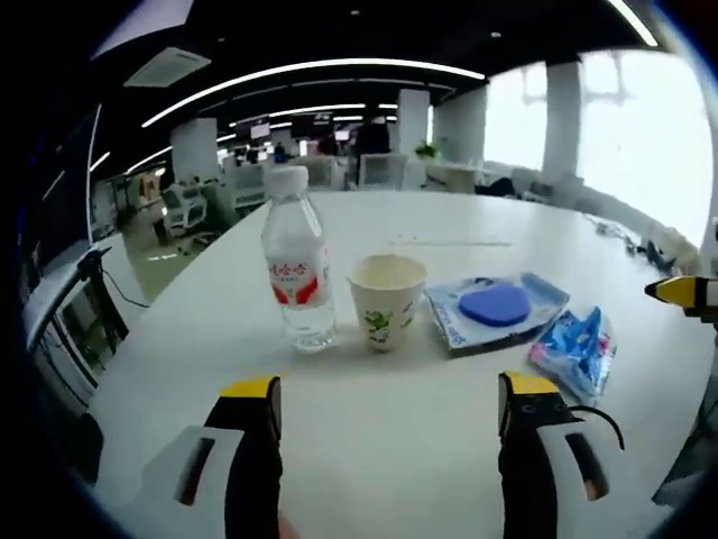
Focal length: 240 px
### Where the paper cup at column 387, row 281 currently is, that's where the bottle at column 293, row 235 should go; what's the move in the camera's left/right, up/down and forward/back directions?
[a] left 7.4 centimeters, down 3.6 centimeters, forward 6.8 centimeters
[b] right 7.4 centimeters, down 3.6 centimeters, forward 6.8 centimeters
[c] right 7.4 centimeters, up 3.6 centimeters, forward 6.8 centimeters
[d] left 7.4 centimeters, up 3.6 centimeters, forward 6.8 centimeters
[b] right 7.4 centimeters, down 3.6 centimeters, forward 6.8 centimeters

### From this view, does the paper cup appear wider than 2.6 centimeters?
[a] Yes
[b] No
[a] Yes

